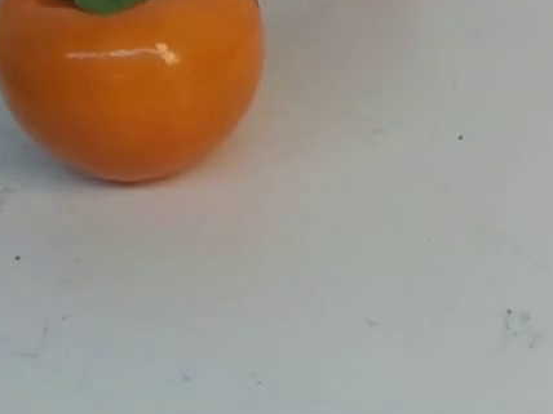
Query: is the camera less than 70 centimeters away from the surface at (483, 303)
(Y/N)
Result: Y.
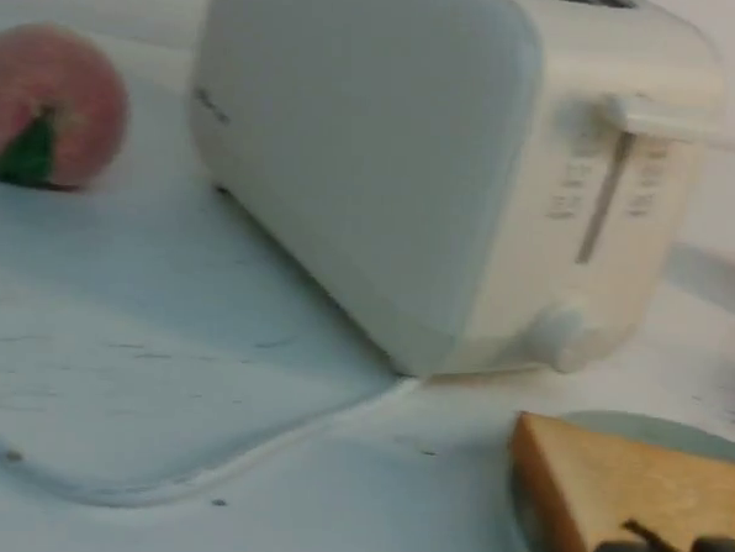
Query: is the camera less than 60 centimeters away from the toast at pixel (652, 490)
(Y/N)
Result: Y.
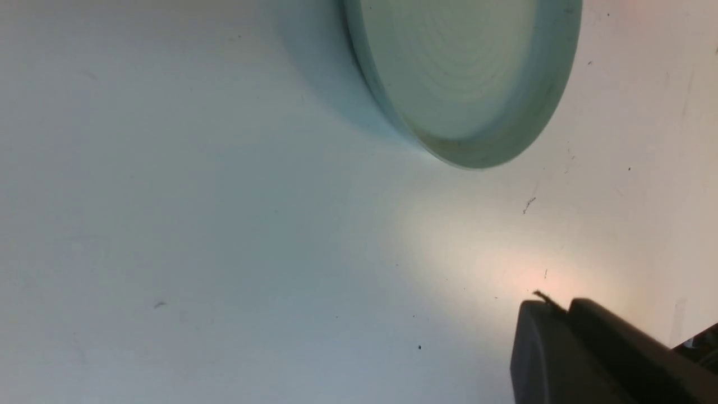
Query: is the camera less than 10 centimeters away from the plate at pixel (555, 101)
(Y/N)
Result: N.
